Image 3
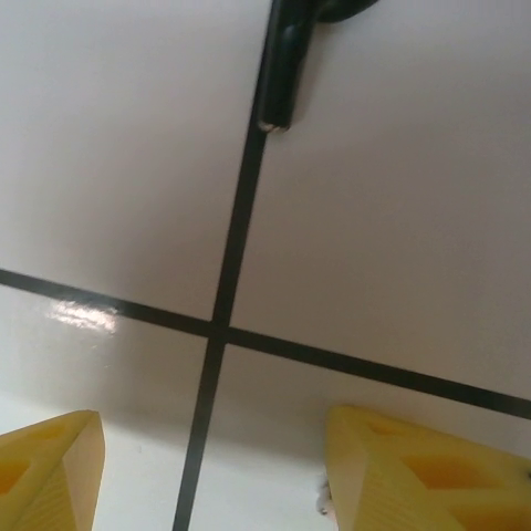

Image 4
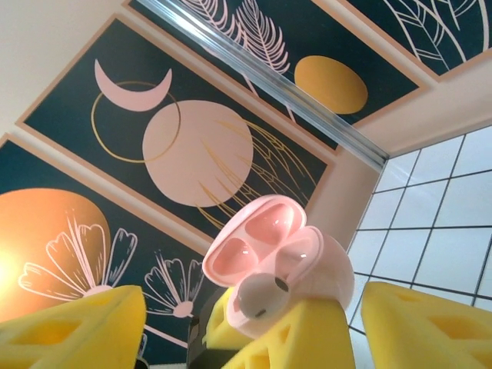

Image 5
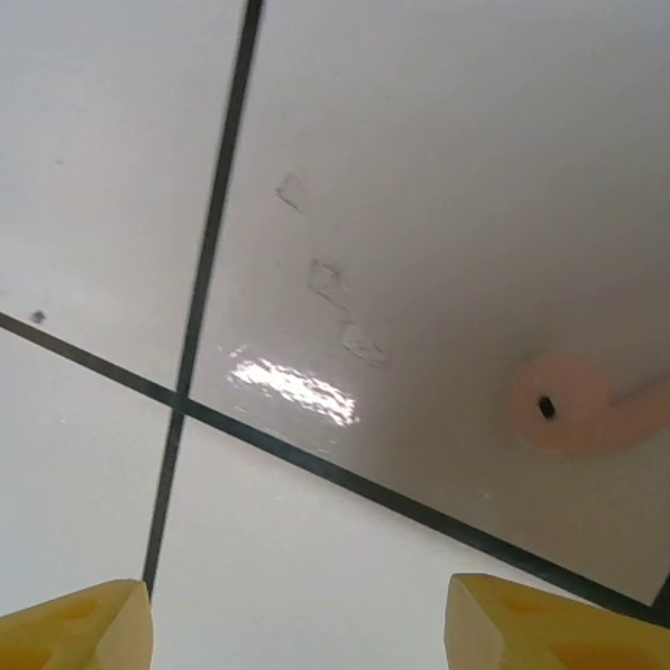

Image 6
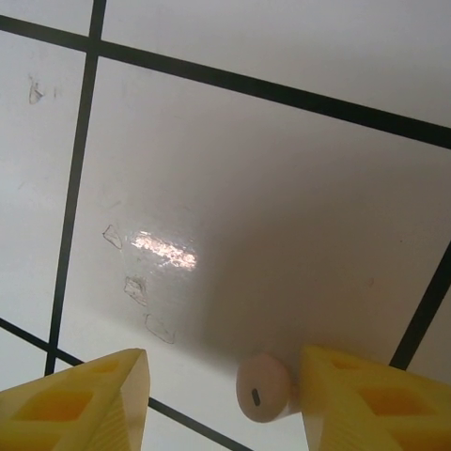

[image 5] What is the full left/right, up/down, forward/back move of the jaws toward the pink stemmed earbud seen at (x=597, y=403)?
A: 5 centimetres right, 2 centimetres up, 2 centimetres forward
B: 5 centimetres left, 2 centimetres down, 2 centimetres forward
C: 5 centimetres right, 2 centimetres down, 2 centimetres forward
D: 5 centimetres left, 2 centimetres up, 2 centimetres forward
A
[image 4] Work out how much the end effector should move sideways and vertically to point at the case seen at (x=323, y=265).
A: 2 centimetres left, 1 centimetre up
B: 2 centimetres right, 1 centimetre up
B
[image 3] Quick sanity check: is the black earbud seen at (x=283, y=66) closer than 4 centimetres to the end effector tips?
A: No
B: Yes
A
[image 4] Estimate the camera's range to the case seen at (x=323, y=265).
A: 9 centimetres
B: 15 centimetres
A
